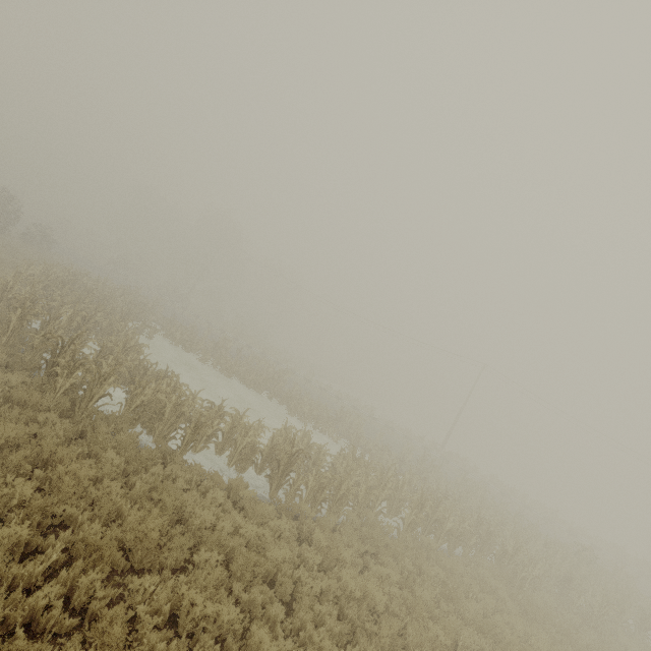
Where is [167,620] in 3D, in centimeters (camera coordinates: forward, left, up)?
(516, 251, -468)

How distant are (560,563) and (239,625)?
17550 millimetres

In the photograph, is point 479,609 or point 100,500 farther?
point 479,609

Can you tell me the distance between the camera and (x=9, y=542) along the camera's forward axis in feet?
16.1

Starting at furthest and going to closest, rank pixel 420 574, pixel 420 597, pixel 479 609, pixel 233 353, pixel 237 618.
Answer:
pixel 233 353
pixel 420 574
pixel 479 609
pixel 420 597
pixel 237 618

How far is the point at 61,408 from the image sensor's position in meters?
8.30

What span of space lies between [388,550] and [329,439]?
38.8 feet

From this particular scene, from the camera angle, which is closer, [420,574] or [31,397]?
[31,397]

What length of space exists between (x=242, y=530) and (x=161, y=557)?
6.77 feet

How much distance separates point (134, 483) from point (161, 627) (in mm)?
3325

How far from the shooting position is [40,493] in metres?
5.81

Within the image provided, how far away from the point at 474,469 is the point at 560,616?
23.4 meters

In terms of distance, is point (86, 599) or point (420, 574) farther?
point (420, 574)

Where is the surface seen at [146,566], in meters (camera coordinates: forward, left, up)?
(5.68, 3.12, -4.20)

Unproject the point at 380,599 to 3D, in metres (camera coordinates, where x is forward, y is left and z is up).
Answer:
(7.43, -1.26, -6.25)

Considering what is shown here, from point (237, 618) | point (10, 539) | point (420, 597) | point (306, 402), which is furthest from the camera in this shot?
point (306, 402)

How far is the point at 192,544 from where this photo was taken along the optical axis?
6.38 metres

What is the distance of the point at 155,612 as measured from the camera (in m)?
5.01

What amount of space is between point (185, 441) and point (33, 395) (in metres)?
3.75

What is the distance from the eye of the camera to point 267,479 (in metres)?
12.0

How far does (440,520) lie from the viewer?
43.8 feet

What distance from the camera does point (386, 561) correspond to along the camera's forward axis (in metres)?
9.53
